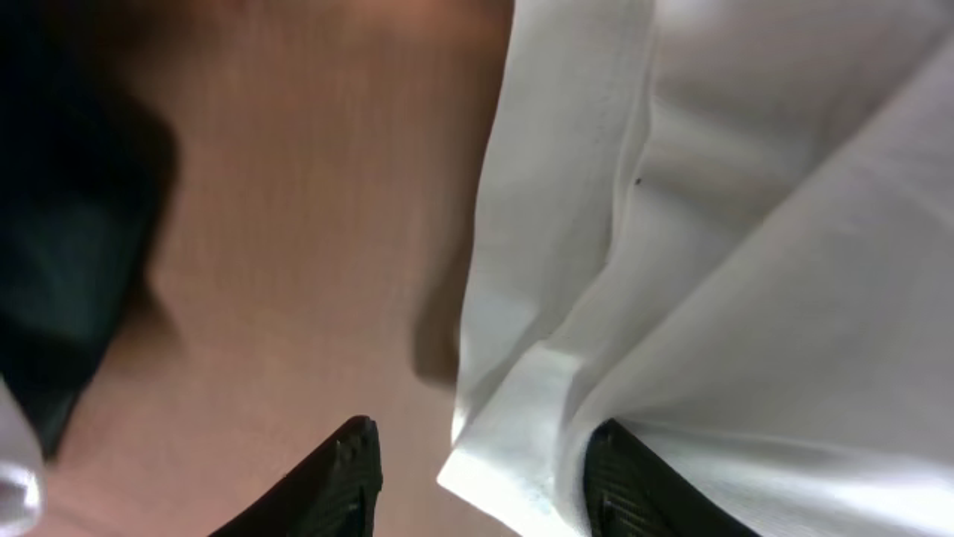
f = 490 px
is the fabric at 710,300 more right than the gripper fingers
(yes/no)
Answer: yes
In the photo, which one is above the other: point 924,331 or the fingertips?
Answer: point 924,331
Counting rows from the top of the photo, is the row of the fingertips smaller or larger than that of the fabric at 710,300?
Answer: larger
